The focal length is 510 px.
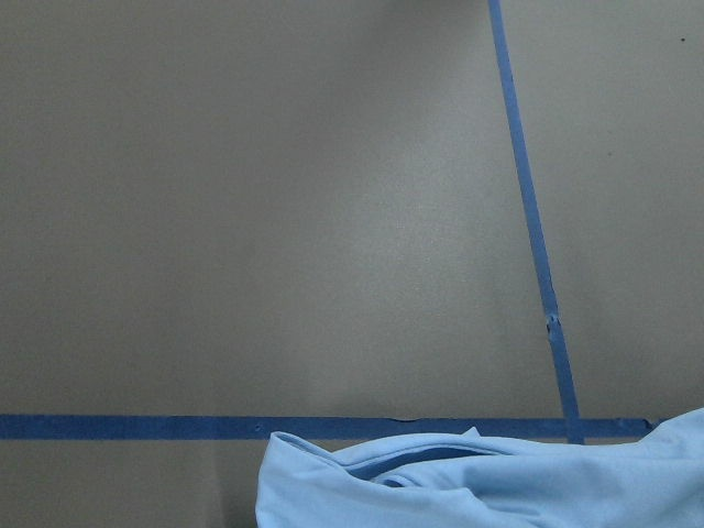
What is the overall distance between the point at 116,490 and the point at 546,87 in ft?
1.200

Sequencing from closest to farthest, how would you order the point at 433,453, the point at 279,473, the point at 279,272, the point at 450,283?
1. the point at 279,473
2. the point at 433,453
3. the point at 279,272
4. the point at 450,283

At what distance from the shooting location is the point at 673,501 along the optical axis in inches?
9.26

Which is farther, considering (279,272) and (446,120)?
(446,120)

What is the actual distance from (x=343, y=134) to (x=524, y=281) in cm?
13.9

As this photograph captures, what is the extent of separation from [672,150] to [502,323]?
0.220 m

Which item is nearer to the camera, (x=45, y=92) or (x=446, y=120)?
(x=45, y=92)

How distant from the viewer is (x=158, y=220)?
0.853 ft

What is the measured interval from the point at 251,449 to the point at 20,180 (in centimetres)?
17.2

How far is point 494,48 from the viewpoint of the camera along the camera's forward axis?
0.375 metres

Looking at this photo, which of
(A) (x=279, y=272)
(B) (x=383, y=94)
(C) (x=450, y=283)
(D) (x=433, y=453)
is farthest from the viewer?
(B) (x=383, y=94)

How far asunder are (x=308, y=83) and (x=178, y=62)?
0.254 ft

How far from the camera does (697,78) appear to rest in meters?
0.427

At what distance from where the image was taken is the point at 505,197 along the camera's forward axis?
324 millimetres

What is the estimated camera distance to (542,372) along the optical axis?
282mm

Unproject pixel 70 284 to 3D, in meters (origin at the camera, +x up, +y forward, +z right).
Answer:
(-0.008, 0.238, -0.131)

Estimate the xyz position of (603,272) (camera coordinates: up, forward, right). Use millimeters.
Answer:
(-3, 321, 157)

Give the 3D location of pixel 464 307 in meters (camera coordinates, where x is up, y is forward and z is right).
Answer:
(-0.023, 0.285, 0.062)

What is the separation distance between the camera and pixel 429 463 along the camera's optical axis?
219 mm

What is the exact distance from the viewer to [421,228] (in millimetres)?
299

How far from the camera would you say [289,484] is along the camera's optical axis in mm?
203

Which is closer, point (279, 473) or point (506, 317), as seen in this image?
point (279, 473)

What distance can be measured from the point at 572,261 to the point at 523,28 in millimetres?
195
